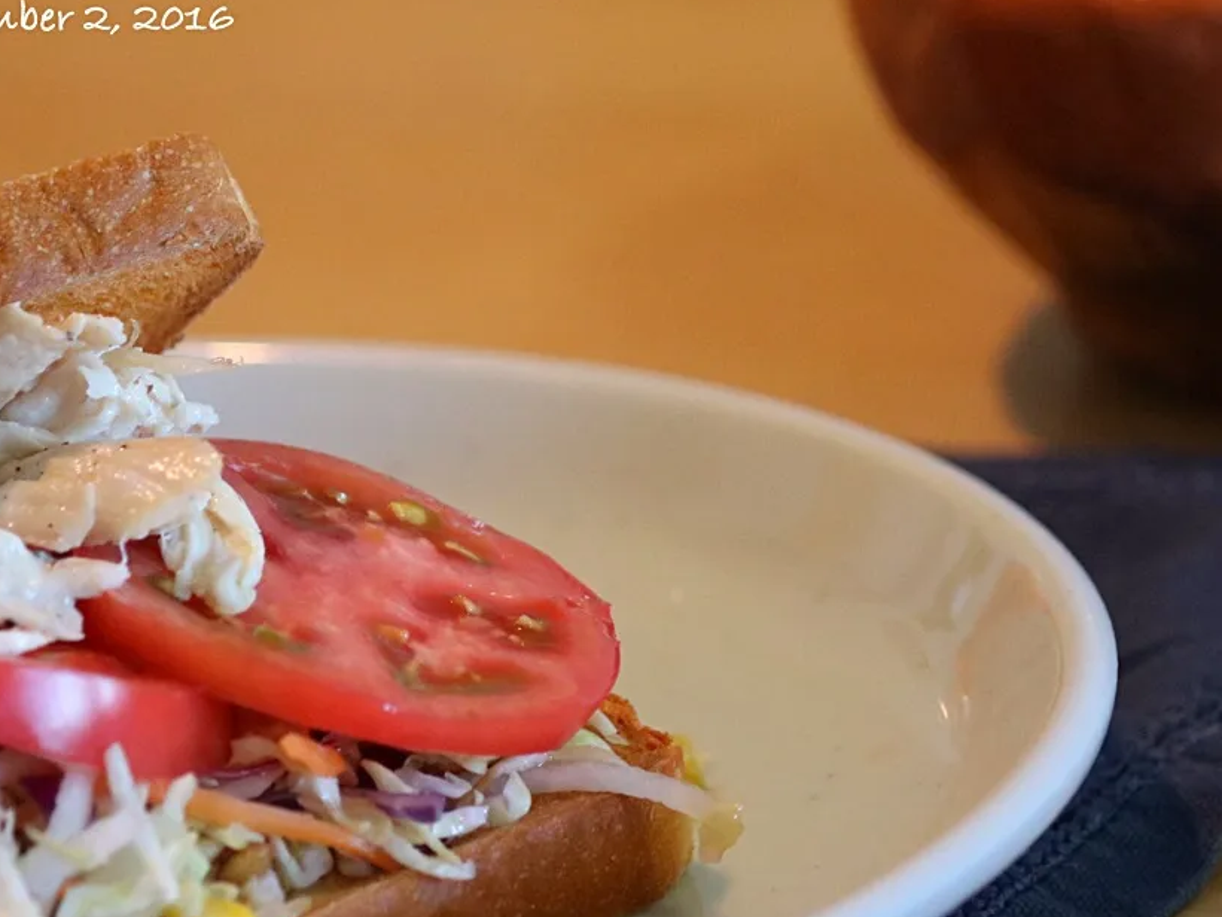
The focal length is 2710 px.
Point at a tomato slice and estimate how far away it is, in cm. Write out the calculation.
Pixel: (377, 615)
Edge pixels: (131, 566), (618, 664)
Span in pixels = sqrt((618 - 131)^2 + (664 - 566)^2) = 497 px
Real span: about 6.6 cm
Distance from the camera = focal length * real span / span in pixels = 2710 * 6.6 / 497 = 36.0 cm
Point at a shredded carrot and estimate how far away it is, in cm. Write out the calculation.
Pixel: (283, 825)
Edge pixels: (189, 798), (398, 864)
Span in pixels = sqrt((398 - 189)^2 + (864 - 798)^2) = 219 px
Real span: about 2.7 cm
Distance from the camera = focal length * real span / span in pixels = 2710 * 2.7 / 219 = 33.4 cm
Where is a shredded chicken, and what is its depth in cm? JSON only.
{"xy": [101, 490], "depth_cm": 34.5}
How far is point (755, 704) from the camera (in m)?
0.416
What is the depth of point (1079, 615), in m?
0.383
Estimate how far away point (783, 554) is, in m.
0.453
